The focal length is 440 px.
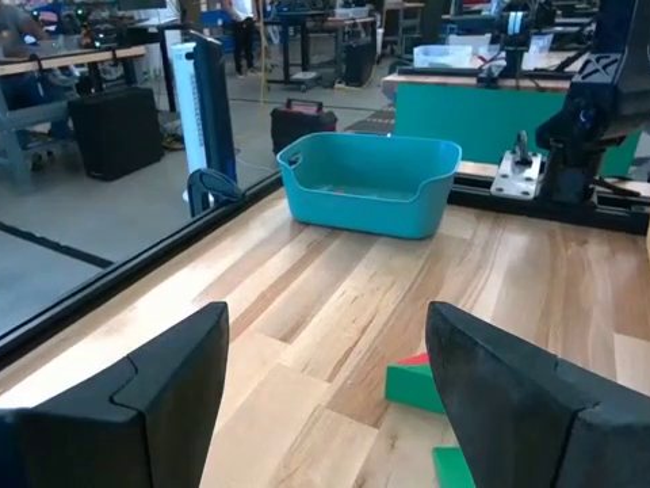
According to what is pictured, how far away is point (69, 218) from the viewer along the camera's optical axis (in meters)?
2.65

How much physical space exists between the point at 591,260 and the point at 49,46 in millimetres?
3839

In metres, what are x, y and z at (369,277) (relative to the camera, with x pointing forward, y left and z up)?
(0.440, -0.043, -0.033)

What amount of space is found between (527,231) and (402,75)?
4.060ft

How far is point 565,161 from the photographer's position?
52.4 centimetres

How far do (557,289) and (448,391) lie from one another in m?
0.37

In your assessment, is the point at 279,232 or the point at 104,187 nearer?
the point at 279,232

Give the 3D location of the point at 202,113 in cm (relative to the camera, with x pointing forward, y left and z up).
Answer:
(208.1, 59.3, 63.0)

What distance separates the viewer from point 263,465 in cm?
25.7

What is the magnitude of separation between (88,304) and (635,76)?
1.886ft

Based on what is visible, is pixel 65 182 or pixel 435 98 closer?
pixel 435 98

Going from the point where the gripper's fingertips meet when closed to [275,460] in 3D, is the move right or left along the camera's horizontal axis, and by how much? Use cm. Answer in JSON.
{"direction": "left", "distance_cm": 3.2}

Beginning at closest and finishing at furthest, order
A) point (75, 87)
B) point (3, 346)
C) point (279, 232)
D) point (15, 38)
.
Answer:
point (3, 346), point (279, 232), point (15, 38), point (75, 87)

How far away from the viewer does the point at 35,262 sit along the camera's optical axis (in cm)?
219.7

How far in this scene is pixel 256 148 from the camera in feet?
11.26

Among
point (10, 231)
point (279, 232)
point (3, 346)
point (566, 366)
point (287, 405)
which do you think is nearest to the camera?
point (566, 366)

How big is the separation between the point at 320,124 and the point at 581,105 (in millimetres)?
2778

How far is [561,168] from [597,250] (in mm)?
107

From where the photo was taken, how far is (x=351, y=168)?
0.62m

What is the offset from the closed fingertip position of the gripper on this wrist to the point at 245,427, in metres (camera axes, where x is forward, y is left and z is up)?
(0.171, 0.054, -0.099)

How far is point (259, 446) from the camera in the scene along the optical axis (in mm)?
269

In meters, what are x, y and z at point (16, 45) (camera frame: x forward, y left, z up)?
(2.960, 2.199, 1.419)

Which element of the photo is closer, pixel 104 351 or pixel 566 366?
pixel 566 366

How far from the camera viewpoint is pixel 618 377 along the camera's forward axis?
12.71 inches

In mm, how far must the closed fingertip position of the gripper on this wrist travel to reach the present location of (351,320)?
275

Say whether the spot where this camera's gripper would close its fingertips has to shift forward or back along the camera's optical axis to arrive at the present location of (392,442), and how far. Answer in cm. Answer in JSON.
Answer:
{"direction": "forward", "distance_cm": 16.4}

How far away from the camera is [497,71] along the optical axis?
138.8cm
